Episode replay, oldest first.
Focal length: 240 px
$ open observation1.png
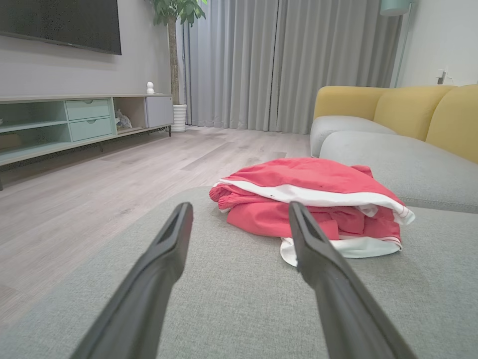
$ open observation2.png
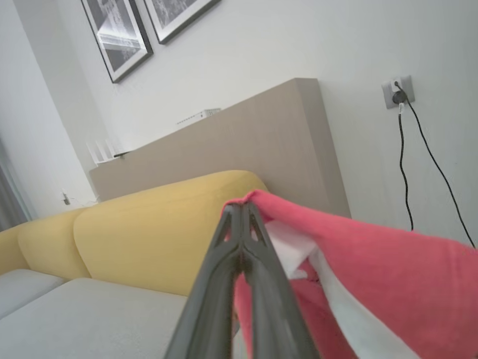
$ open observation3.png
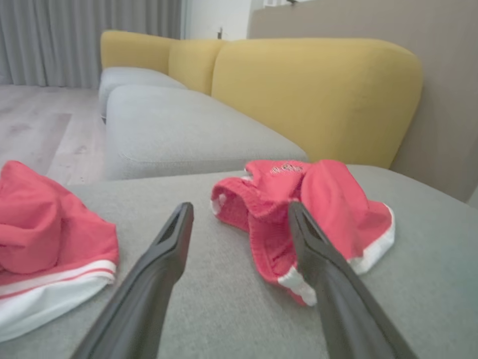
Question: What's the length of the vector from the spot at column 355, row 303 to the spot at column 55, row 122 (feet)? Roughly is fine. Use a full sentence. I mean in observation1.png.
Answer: A straight line from the spot at column 355, row 303 to the spot at column 55, row 122 would be 7 feet long.

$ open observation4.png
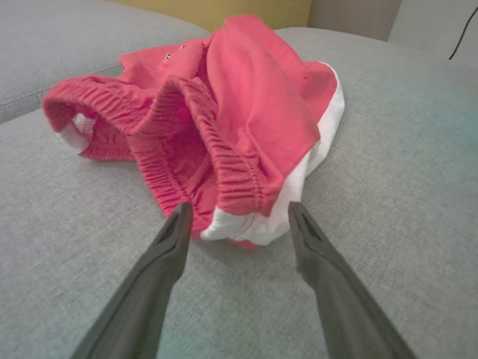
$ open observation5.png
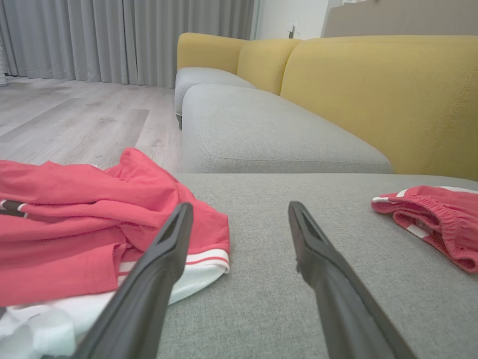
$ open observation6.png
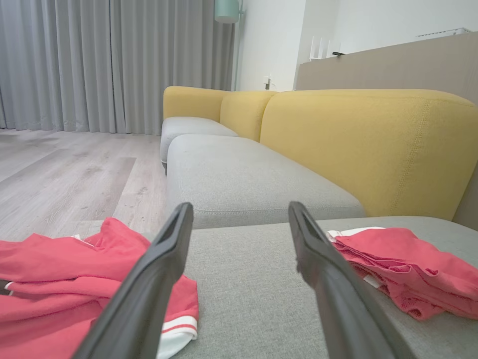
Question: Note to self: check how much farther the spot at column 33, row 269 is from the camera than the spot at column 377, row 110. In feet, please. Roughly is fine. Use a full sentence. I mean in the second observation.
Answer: The depth gap between the spot at column 377, row 110 and the farther spot at column 33, row 269 is 3 feet.

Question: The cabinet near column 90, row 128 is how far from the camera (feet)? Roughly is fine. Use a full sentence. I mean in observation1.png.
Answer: Seen from the camera, the cabinet near column 90, row 128 lies at a depth of 6 feet.

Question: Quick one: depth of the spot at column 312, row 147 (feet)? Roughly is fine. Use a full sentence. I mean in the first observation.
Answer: The estimated depth of the spot at column 312, row 147 from the camera is 6 feet.

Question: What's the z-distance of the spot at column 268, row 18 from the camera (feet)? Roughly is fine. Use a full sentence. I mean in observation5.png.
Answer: The spot at column 268, row 18 sits 9 feet from the camera.

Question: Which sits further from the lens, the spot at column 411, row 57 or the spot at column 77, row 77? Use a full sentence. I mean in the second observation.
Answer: Ranking the spot at column 77, row 77 and the spot at column 411, row 57 by depth, the farther comes out as the spot at column 77, row 77.

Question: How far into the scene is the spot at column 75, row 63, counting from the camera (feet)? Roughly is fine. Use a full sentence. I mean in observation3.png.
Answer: The spot at column 75, row 63 is at a depth of 9 feet.

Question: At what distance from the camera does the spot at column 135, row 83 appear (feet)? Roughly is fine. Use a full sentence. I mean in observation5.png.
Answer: The range from the camera to the spot at column 135, row 83 is 11 feet.

